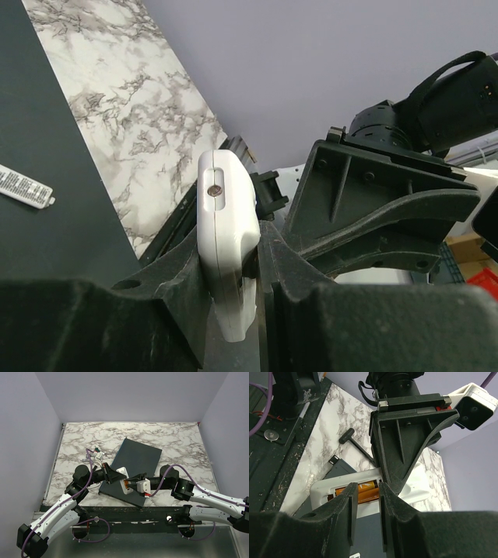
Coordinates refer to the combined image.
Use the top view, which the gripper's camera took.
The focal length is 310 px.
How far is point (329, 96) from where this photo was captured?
2.366 feet

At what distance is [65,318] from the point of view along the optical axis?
0.034 m

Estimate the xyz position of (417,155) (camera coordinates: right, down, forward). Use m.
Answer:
(0.107, -0.022, 0.194)

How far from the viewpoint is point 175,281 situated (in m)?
0.077

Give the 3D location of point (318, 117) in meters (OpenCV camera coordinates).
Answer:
(0.165, -0.179, 0.752)

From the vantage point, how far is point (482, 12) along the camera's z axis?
580 mm

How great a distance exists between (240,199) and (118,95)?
1.542 feet

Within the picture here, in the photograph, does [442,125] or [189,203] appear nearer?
[442,125]

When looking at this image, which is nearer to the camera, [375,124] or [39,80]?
[375,124]

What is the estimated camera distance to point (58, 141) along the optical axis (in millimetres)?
323

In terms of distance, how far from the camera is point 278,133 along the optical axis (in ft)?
2.606

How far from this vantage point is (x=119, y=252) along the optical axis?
0.338 meters

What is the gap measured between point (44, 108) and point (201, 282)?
0.322 meters

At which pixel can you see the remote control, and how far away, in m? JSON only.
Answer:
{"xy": [225, 201], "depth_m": 0.101}

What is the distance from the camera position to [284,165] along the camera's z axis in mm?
844

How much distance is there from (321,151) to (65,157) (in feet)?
0.908

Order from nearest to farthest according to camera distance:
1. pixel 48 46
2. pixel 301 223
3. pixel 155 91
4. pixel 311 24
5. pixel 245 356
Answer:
pixel 301 223 < pixel 48 46 < pixel 245 356 < pixel 155 91 < pixel 311 24

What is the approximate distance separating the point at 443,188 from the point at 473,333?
0.173m

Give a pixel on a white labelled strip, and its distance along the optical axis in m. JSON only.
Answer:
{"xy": [24, 186], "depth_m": 0.273}
